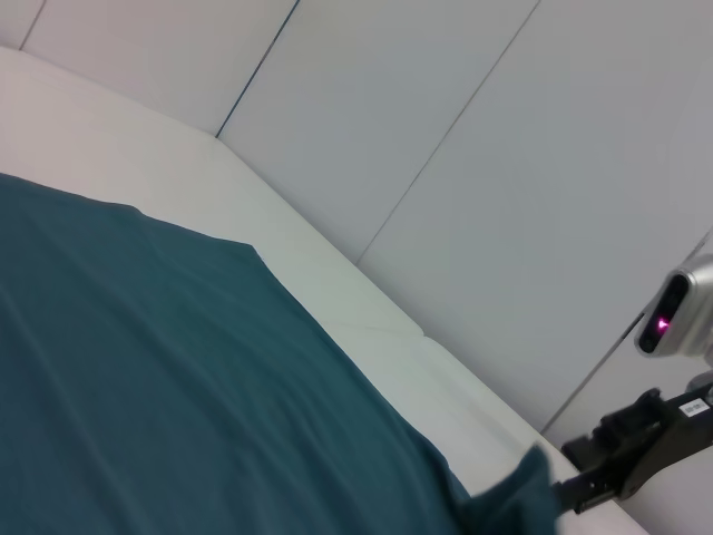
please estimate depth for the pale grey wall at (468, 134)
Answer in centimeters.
It's roughly 100.9cm from the lens.
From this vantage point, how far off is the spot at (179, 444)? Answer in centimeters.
Close to 39.8cm.
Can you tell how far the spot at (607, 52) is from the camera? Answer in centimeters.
About 91.8cm.
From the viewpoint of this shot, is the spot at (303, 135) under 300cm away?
yep
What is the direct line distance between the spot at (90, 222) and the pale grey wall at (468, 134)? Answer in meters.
The distance is about 0.600m.
